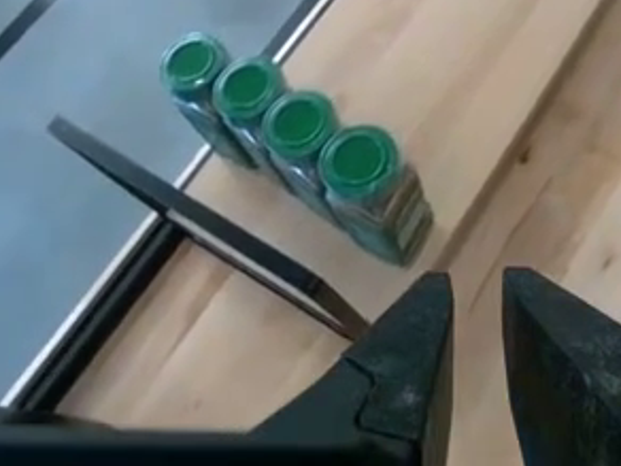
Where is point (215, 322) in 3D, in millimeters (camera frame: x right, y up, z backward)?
(-68, -65, -531)

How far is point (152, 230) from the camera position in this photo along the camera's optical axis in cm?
55.9

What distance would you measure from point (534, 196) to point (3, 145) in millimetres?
1582

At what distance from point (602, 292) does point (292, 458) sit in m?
0.459

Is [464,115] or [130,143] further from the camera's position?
[130,143]

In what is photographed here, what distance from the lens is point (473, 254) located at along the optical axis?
1.598 feet

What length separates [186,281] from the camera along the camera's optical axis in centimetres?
55.1

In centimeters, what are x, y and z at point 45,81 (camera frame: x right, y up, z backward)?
(-66.2, 38.5, -182.0)

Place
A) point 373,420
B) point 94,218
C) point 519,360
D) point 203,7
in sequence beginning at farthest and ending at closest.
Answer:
1. point 203,7
2. point 94,218
3. point 519,360
4. point 373,420

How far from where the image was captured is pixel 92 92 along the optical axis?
1757 mm

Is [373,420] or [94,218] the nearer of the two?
[373,420]

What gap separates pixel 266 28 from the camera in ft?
5.478

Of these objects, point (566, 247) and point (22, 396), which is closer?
point (566, 247)

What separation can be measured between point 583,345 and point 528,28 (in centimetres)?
47.5

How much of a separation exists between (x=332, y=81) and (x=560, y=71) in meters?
0.173

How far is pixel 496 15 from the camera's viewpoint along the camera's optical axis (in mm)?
510

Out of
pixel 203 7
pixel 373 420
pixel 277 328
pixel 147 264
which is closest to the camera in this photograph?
pixel 373 420

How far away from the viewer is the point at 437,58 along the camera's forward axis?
20.07 inches

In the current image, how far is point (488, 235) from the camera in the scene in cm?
48.9

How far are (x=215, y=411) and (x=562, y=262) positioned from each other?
26.4 cm

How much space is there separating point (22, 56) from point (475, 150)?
67.20 inches

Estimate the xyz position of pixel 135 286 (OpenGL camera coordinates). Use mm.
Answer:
(-131, -40, -554)

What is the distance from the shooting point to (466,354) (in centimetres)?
46.2
